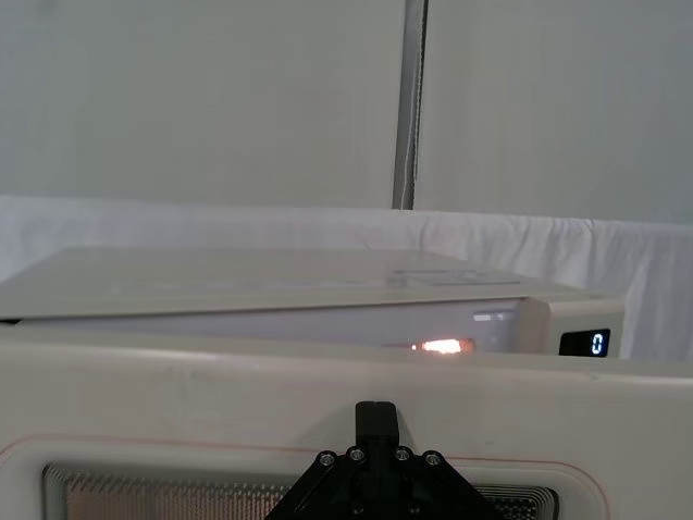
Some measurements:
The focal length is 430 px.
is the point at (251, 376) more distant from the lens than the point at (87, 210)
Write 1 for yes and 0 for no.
0
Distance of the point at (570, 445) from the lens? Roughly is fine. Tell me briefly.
0.18 m, roughly.
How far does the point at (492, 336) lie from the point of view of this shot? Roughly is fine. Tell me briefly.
0.29 m, roughly.
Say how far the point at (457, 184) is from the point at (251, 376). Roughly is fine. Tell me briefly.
About 0.84 m.
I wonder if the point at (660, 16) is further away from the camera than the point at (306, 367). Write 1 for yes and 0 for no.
1
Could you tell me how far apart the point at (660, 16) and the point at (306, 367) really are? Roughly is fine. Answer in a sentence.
I get 1.29 m.
